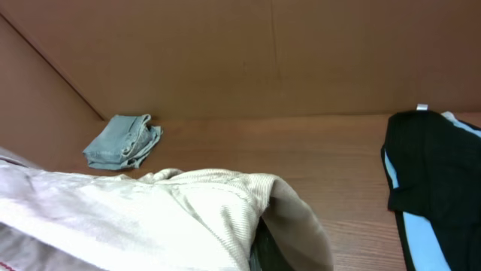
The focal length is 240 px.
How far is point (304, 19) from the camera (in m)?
0.606
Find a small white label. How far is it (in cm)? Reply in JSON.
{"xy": [422, 106], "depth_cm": 74.4}
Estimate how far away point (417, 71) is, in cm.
66.0
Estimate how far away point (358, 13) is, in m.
0.572
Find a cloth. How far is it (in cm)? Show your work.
Location: (117, 150)
Endpoints: (102, 168), (149, 115)
Size in pixels = √((149 − 102)² + (168 − 115)²) = 71 px
Real size ≈ 26.5 cm
Depth = focal length × real size ÷ size in pixels = 240 × 26.5 ÷ 71 = 89.6 cm
